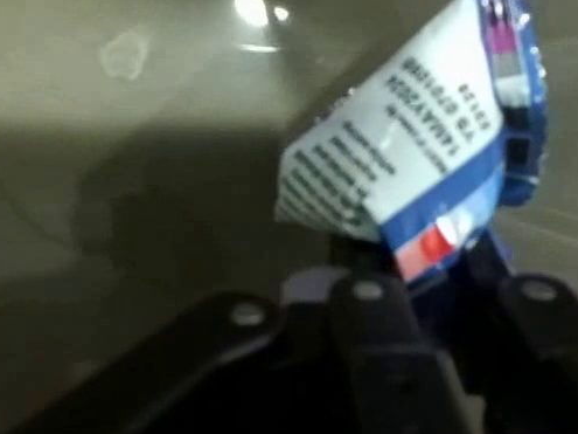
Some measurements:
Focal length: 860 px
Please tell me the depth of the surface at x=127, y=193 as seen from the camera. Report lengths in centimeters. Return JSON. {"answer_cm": 21.2}
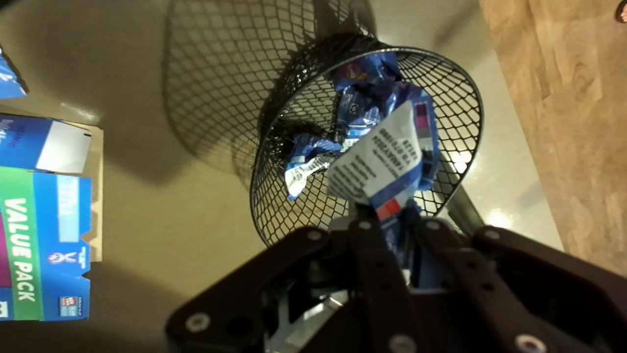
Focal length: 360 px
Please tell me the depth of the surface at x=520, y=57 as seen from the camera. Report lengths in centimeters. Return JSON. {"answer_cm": 136.9}
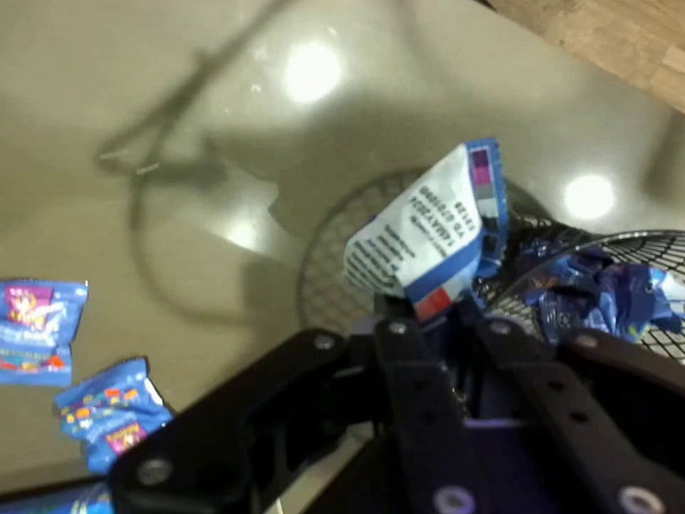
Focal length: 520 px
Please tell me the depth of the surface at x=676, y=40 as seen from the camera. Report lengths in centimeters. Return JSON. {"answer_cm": 117.6}
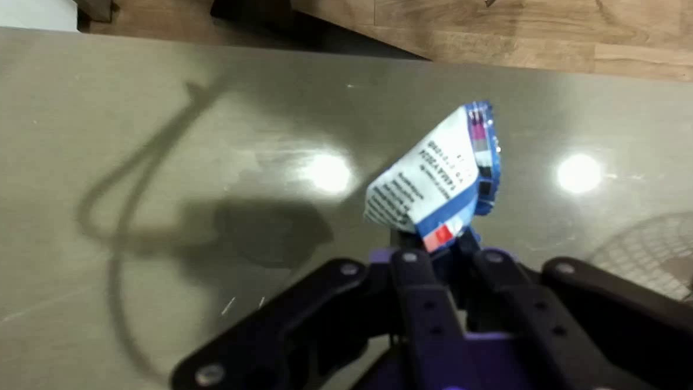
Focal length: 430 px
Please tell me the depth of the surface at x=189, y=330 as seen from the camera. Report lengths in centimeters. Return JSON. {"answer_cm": 24.7}
